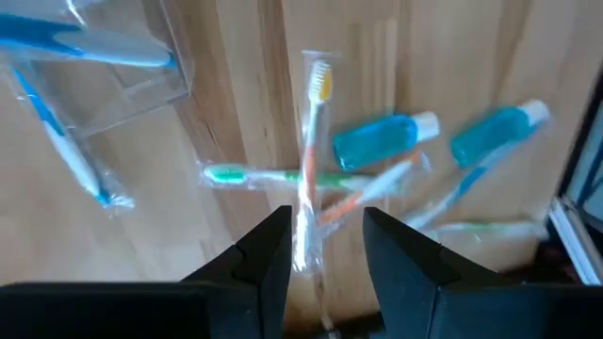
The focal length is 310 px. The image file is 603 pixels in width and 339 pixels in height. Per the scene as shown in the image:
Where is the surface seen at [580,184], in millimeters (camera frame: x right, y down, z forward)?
(332, 14, 362)

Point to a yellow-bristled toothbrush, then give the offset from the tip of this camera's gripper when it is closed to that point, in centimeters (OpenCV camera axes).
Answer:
(311, 141), offset (-0.3, -4.5, 14.7)

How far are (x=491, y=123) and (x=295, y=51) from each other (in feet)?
0.645

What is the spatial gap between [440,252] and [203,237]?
9.30 inches

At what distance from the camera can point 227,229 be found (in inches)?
10.74

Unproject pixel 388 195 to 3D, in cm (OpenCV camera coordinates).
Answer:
(8.4, 2.3, 30.0)

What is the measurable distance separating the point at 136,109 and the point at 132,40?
0.153 feet

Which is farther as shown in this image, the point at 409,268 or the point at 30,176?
the point at 30,176

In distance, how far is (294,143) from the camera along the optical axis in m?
0.253

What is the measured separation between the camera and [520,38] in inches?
10.36

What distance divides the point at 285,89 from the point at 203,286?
0.211m

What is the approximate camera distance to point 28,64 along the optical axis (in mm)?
185

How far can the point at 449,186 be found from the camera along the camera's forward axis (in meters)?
0.316

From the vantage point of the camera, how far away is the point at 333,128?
25.6cm

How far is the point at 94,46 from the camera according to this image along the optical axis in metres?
0.148

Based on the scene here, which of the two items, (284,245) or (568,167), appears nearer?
(284,245)

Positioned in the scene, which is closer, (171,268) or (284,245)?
(284,245)

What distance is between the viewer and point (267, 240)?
0.077m
